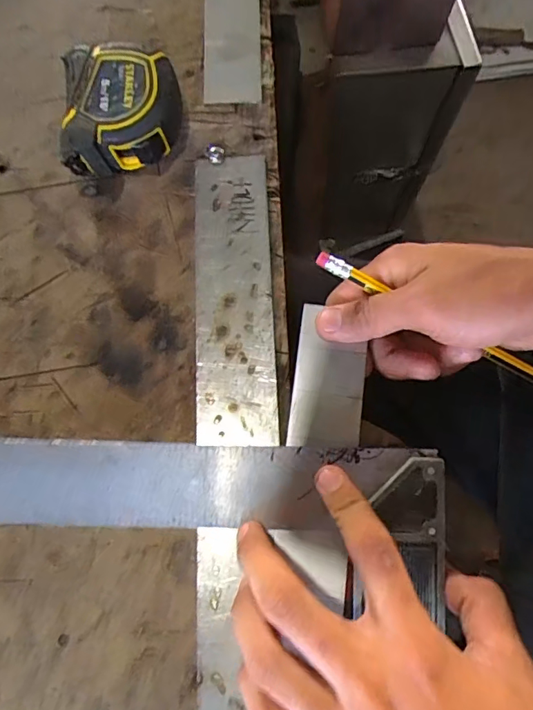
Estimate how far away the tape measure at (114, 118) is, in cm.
30.3
